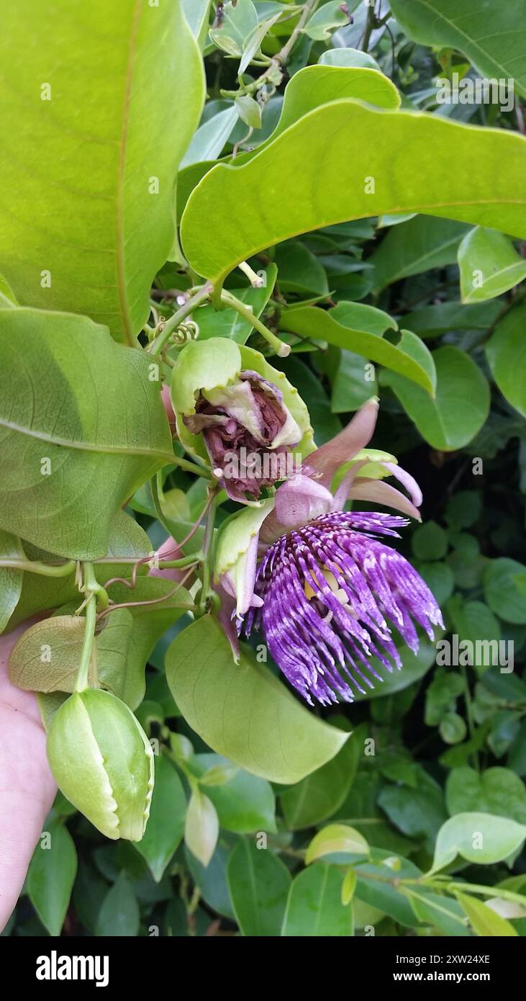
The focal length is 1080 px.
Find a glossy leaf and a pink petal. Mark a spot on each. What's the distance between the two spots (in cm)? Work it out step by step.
Glossy leaf: at (244, 708), depth ~ 31.1 cm
Pink petal: at (343, 443), depth ~ 29.5 cm
Difference across the image ~ 8.0 cm
Depth difference = 31.1 - 29.5 = 1.6 cm
Total distance = sqrt(difference across the image**2 + depth difference**2) = sqrt(8.0**2 + 1.6**2) = 8.2 cm
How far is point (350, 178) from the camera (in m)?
0.258
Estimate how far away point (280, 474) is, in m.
0.285
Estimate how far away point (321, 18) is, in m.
0.349
